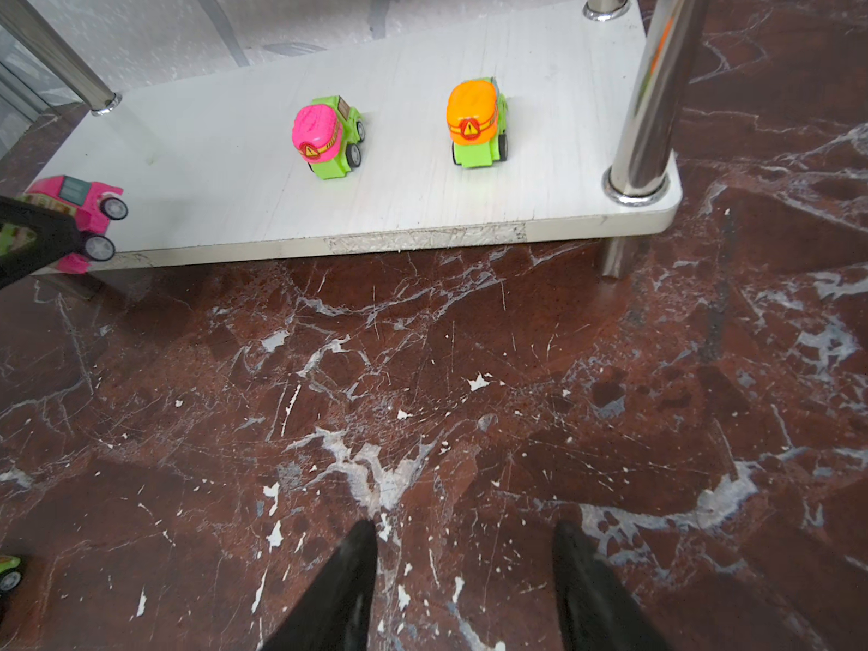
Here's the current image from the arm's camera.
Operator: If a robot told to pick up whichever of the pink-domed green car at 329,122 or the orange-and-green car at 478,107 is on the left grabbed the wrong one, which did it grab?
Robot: the orange-and-green car
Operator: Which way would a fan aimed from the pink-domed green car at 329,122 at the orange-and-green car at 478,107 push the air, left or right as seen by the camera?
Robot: right
